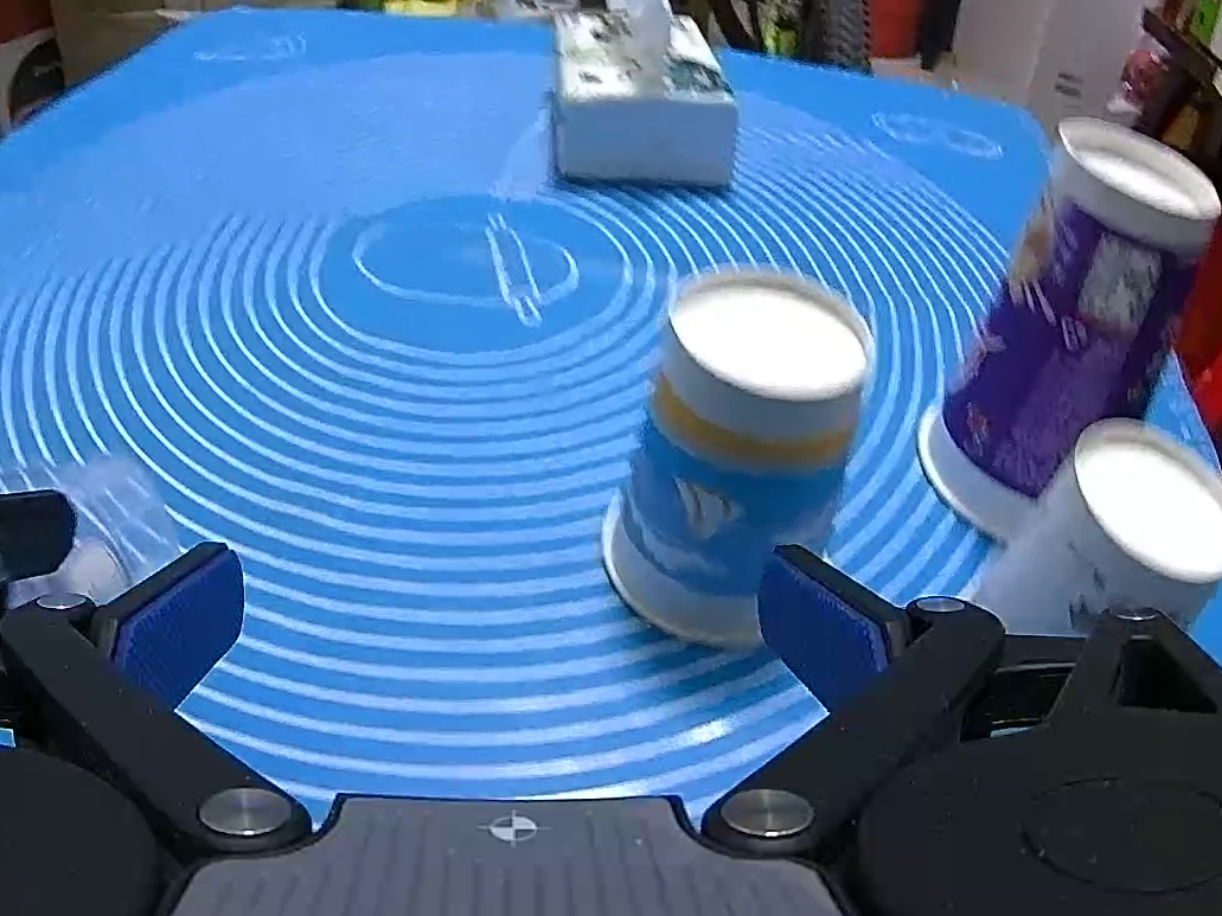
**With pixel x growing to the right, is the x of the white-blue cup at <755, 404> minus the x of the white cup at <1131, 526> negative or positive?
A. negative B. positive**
A. negative

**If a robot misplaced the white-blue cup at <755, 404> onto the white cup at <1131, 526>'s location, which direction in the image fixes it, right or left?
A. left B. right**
A. left

